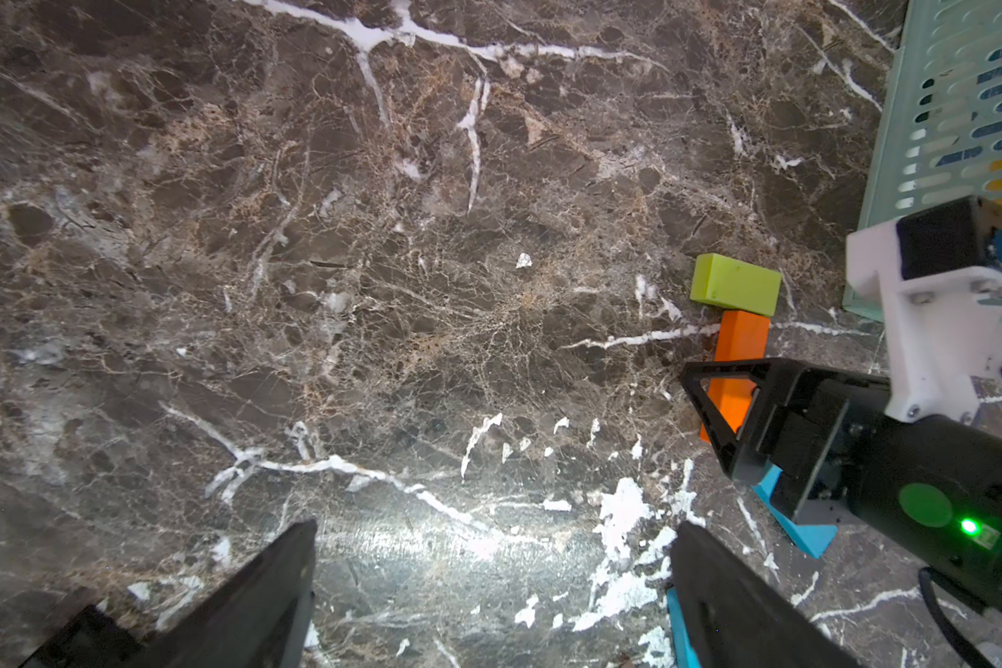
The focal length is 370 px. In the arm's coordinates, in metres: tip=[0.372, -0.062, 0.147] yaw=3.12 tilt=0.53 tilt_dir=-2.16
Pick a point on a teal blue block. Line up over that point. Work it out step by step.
Teal blue block: pixel (813, 539)
Going straight down, the gripper lands at: (429, 418)
Gap right in the picture ~ 0.291 m
Gap up in the picture ~ -0.104 m
Picture right, in the arm's axes = (cos(yaw), sin(yaw)) = (cos(3.12), sin(3.12)) = (-1.000, 0.022)
Picture up, in the arm's axes = (-sin(yaw), cos(yaw)) = (-0.022, -1.000)
Move = gap right * picture right + gap up * picture up = 0.291 * (-1.000, 0.022) + (-0.104) * (-0.022, -1.000) = (-0.289, 0.110) m
Goal = tip + move = (0.372, -0.062) + (-0.289, 0.110) = (0.083, 0.048) m
Distance to move = sqrt((-0.289)**2 + 0.110**2) = 0.309 m
Lined up to begin with (within 0.02 m)? 0.309 >= 0.02, so no
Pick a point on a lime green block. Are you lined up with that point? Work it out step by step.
Lime green block: pixel (731, 284)
Going straight down, the gripper lands at: (429, 418)
Gap right in the picture ~ 0.202 m
Gap up in the picture ~ 0.077 m
Picture right, in the arm's axes = (cos(yaw), sin(yaw)) = (cos(3.12), sin(3.12)) = (-1.000, 0.022)
Picture up, in the arm's axes = (-sin(yaw), cos(yaw)) = (-0.022, -1.000)
Move = gap right * picture right + gap up * picture up = 0.202 * (-1.000, 0.022) + 0.077 * (-0.022, -1.000) = (-0.204, -0.073) m
Goal = tip + move = (0.372, -0.062) + (-0.204, -0.073) = (0.168, -0.135) m
Distance to move = sqrt((-0.204)**2 + (-0.073)**2) = 0.217 m
Lined up (within 0.02 m)? 0.217 >= 0.02, so no
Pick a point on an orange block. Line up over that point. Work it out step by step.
Orange block: pixel (742, 332)
Going straight down, the gripper lands at: (429, 418)
Gap right in the picture ~ 0.213 m
Gap up in the picture ~ 0.047 m
Picture right, in the arm's axes = (cos(yaw), sin(yaw)) = (cos(3.12), sin(3.12)) = (-1.000, 0.022)
Picture up, in the arm's axes = (-sin(yaw), cos(yaw)) = (-0.022, -1.000)
Move = gap right * picture right + gap up * picture up = 0.213 * (-1.000, 0.022) + 0.047 * (-0.022, -1.000) = (-0.214, -0.042) m
Goal = tip + move = (0.372, -0.062) + (-0.214, -0.042) = (0.158, -0.104) m
Distance to move = sqrt((-0.214)**2 + (-0.042)**2) = 0.218 m
Lined up to begin with (within 0.02 m)? 0.218 >= 0.02, so no
